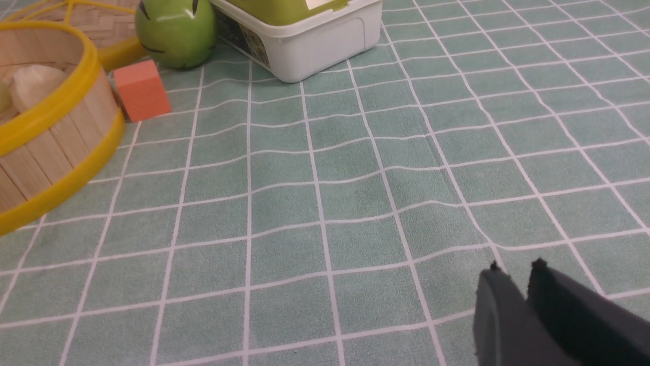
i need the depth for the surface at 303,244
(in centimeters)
28.7 centimetres
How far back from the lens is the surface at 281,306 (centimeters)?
25.6 centimetres
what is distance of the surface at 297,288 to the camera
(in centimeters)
26.4 centimetres
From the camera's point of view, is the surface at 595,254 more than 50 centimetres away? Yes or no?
no
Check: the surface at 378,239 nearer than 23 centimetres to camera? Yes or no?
no
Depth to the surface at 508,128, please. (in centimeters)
35.5 centimetres
